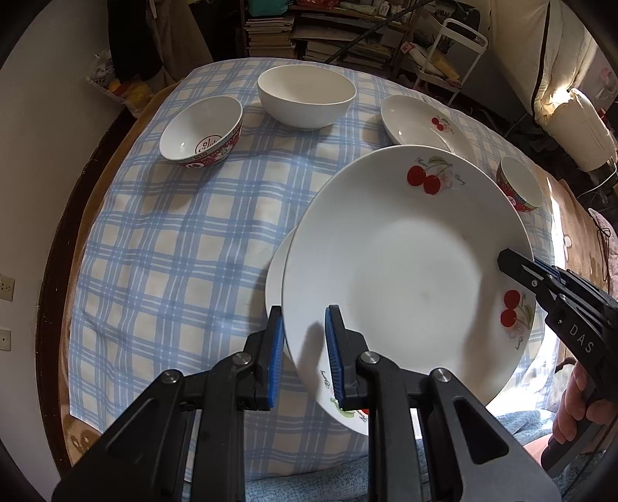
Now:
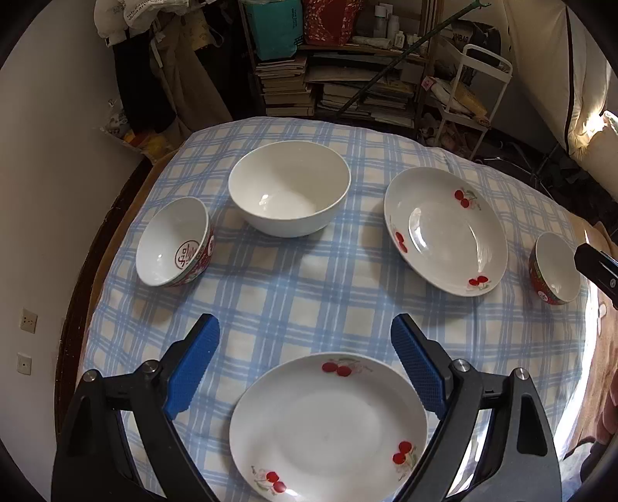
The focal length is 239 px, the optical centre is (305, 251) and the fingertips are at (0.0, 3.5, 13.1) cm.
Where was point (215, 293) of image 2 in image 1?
[240, 170]
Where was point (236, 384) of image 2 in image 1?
[265, 246]
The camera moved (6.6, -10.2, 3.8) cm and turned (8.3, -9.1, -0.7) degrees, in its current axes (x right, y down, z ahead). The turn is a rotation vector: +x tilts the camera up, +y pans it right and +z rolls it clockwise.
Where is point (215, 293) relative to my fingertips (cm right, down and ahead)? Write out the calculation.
Match in image 1: (240, 170)
Lens distortion: too large to triangulate
Depth by eye ≈ 24.5 cm
Right of the camera ≈ -9.8 cm
Down from the camera ≈ 4.6 cm
From the fingertips = (right, down, depth) - fingertips = (-9.8, 4.6, 24.5) - (0.0, 3.5, 13.1) = (-9.8, 1.1, 11.4) cm
Between the fingers? no
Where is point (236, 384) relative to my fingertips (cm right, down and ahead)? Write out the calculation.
Match in image 1: (265, 246)
Lens distortion: too large to triangulate
Depth by eye ≈ 20.3 cm
Right of the camera ≈ -6.9 cm
Down from the camera ≈ 13.1 cm
From the fingertips = (right, down, depth) - fingertips = (-6.9, 13.1, 20.3) - (0.0, 3.5, 13.1) = (-6.9, 9.6, 7.2) cm
Between the fingers? no
